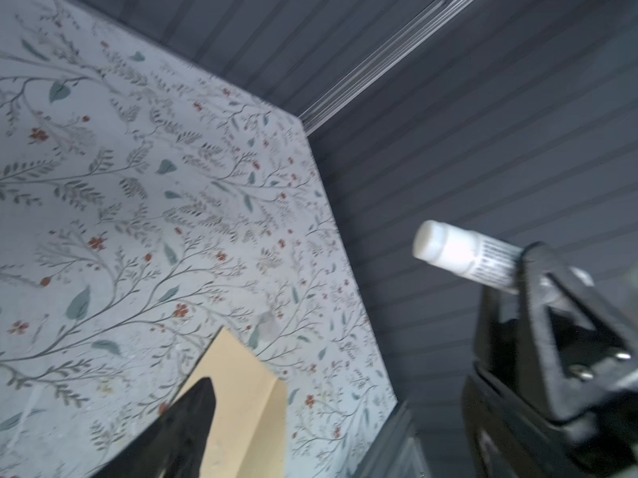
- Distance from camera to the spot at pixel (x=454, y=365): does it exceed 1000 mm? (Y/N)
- N.
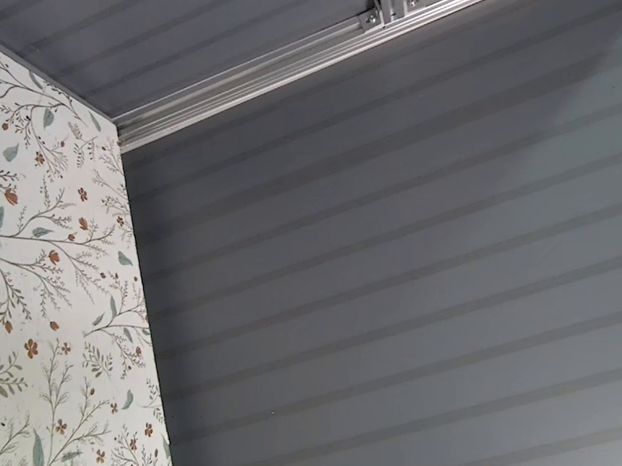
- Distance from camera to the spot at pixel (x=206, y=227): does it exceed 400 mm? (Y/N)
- Y.
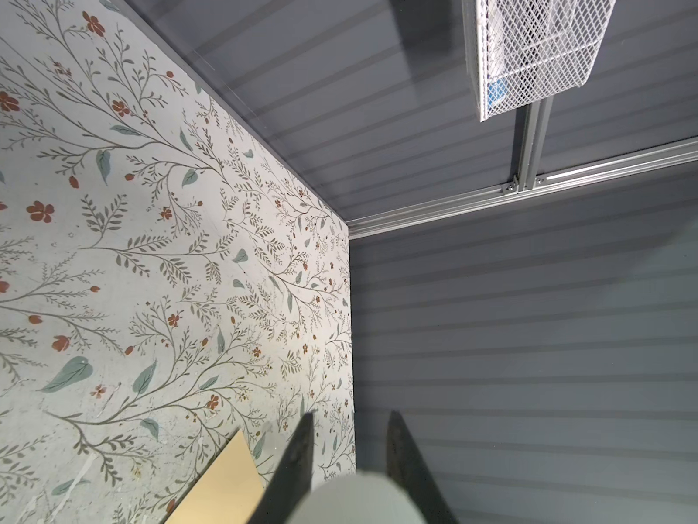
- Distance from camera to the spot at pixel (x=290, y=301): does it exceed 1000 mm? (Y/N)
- N.
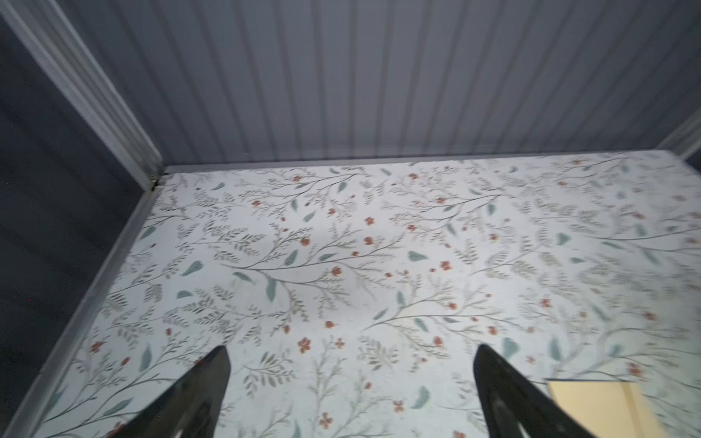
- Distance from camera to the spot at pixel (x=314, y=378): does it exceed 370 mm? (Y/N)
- N.
